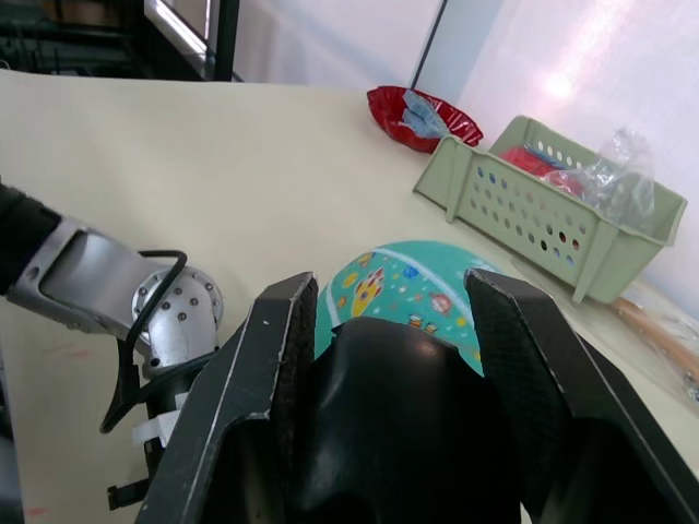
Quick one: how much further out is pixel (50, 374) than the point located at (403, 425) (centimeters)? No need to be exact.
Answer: about 24cm
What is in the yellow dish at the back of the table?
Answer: The dish is red, with something blue in it.
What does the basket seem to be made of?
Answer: It seems to be made of plastic.
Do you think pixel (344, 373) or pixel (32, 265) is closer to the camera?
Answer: pixel (344, 373)
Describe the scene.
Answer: A black gripper reaches over a pale tabletop toward a rounded turquoise item decorated with colorful pictures. Farther back are a red dish with something blue in it and a basket holding clear plastic and other items. Part of a silver and black robotic arm is visible on the left.
